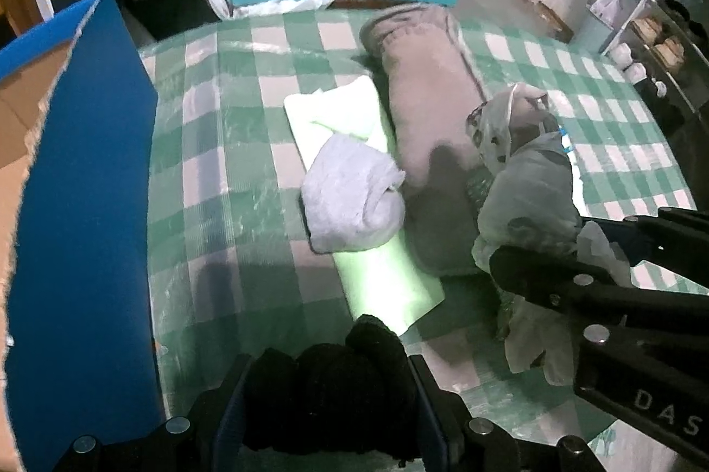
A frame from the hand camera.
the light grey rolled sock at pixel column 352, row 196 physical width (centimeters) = 5.1
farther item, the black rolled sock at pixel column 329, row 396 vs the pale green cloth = pale green cloth
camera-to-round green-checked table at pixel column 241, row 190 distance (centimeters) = 18.3
